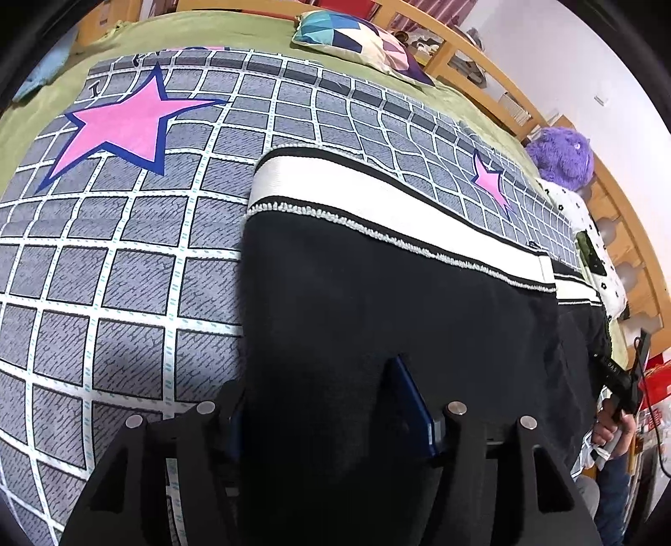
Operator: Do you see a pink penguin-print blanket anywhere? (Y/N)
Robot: N.
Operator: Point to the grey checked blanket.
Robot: x=125, y=261
